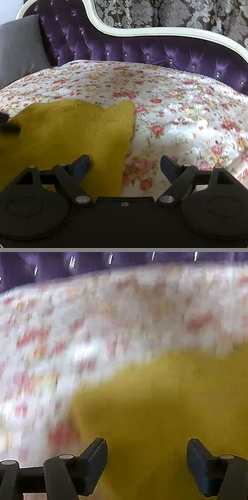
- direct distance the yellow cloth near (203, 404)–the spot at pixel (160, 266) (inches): 18.1
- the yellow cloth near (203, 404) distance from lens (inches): 8.2
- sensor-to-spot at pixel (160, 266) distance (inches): 22.5
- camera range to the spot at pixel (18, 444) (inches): 8.5
